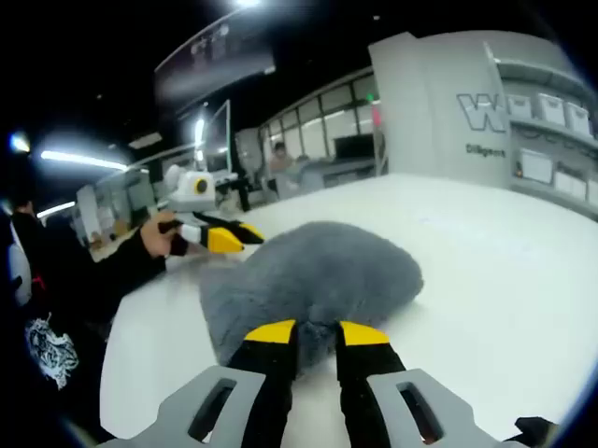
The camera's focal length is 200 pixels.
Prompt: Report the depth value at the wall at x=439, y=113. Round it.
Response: 190 centimeters

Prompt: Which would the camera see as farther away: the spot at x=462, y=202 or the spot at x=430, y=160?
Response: The spot at x=430, y=160

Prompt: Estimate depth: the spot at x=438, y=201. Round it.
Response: 50 centimeters

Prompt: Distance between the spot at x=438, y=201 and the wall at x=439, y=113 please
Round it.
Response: 247 centimeters

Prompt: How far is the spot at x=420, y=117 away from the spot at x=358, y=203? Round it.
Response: 260 centimeters

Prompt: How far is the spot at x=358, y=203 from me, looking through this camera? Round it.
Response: 57 centimeters

